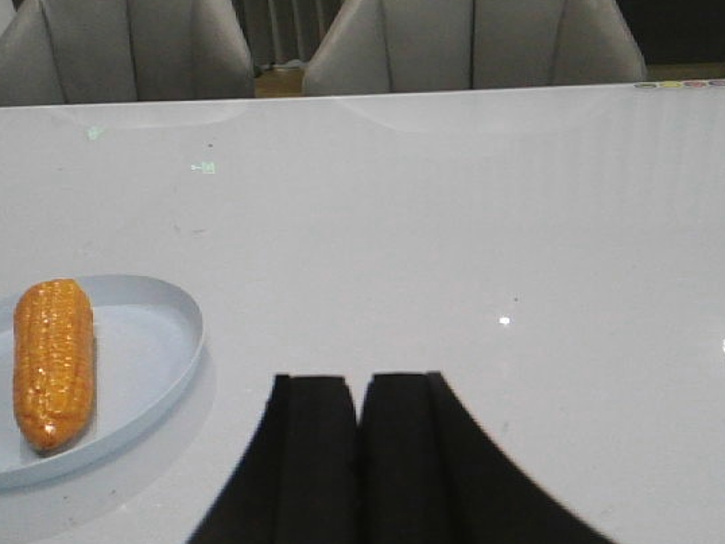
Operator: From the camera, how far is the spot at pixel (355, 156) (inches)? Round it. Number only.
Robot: 27
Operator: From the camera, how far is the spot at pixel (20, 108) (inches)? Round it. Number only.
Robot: 36
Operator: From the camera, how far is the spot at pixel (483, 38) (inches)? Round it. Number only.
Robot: 39
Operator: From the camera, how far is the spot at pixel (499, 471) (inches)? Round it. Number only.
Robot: 4
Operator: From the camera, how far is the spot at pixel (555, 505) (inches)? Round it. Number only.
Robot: 3
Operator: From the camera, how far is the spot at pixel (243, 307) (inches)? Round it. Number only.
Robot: 18
